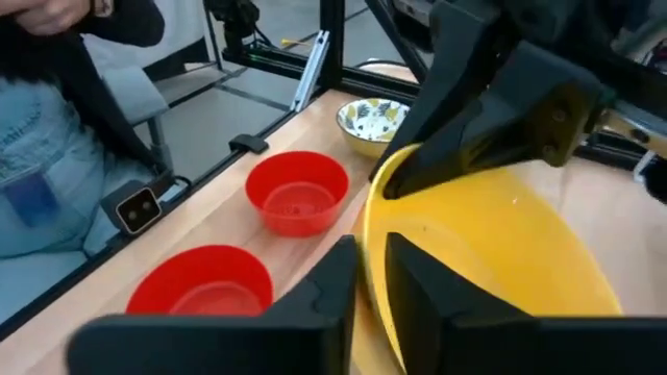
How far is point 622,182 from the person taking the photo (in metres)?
0.477

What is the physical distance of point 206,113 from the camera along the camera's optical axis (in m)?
2.494

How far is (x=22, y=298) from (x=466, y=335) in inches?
28.45

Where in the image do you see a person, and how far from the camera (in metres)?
(63,124), 0.597 metres

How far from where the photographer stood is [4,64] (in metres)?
0.503

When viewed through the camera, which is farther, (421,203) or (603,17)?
(421,203)

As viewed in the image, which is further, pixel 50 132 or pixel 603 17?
pixel 50 132

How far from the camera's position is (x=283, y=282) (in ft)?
1.134

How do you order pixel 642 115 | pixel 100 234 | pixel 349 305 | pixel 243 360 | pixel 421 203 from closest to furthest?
pixel 243 360, pixel 349 305, pixel 642 115, pixel 421 203, pixel 100 234

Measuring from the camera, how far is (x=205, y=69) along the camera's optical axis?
9.904 feet

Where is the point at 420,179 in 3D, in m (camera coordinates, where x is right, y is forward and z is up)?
(0.036, 0.141, 0.004)

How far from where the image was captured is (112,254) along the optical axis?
1.202 feet

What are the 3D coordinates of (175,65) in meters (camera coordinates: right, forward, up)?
(-1.291, 2.717, 1.022)

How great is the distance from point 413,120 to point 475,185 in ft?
0.190

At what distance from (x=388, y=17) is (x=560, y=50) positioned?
0.500 metres

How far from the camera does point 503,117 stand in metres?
0.127

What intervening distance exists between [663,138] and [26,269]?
80.2 cm

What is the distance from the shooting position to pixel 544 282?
6.70 inches
